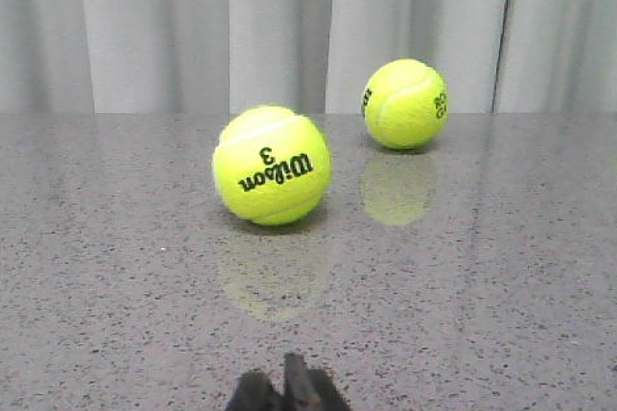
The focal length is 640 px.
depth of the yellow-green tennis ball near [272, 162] Estimated at 14.3 inches.
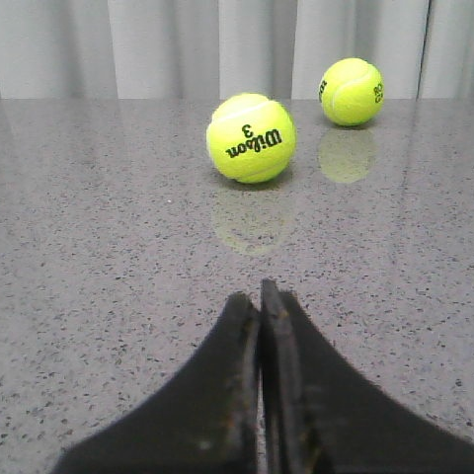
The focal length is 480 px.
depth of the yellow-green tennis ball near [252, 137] Estimated at 14.3 inches.
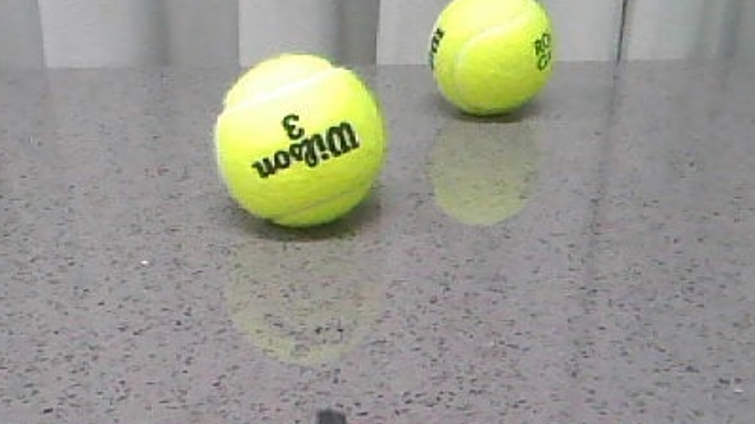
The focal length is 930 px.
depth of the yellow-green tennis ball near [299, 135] Estimated at 14.3 inches.
